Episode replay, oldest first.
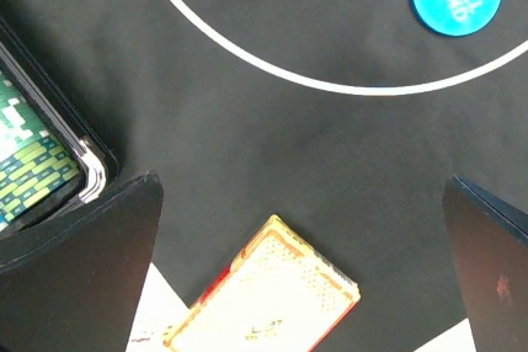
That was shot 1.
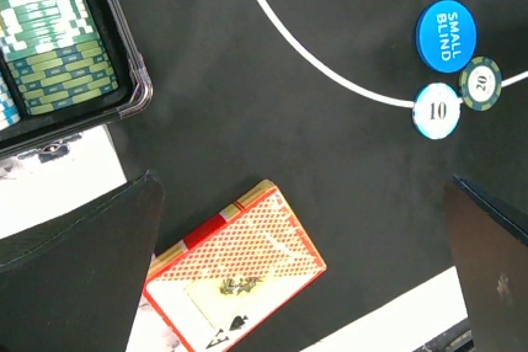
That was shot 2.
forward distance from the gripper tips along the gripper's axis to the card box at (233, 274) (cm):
3.0
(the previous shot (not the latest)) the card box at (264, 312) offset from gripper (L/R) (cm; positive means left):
+2.5
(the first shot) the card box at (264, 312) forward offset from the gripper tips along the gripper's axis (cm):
1.0
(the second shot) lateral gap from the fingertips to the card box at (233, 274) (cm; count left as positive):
+4.4
